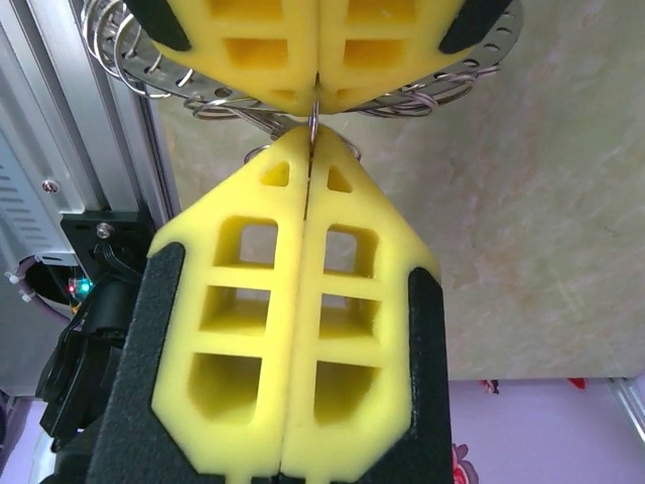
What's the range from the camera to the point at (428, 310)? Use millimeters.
68 mm
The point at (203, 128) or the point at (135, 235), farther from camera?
the point at (135, 235)
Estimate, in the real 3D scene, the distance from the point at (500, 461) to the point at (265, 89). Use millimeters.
729 mm
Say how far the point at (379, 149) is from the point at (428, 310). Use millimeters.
239 mm
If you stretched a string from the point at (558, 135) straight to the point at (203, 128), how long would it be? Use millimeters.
258 mm
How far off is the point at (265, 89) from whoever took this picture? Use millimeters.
77 mm
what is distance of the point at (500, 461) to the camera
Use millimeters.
625 mm
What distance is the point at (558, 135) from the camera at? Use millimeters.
291 mm
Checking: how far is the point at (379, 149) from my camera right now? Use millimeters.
292 mm
